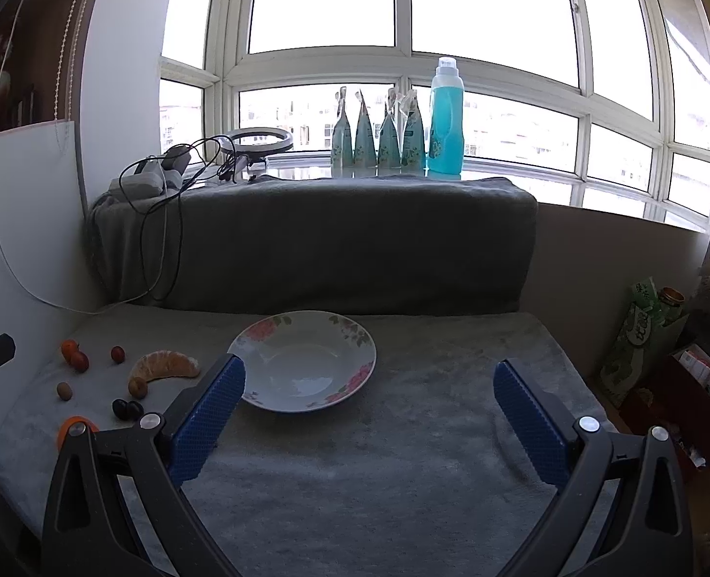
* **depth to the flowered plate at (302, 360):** 37.2cm
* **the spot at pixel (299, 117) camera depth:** 104.3cm
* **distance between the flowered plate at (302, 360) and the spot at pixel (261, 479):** 17.0cm
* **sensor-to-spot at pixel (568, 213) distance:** 41.8cm
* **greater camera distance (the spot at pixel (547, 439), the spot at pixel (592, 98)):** The spot at pixel (592, 98)
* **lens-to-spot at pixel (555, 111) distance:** 96.0cm
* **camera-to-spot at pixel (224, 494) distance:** 20.3cm
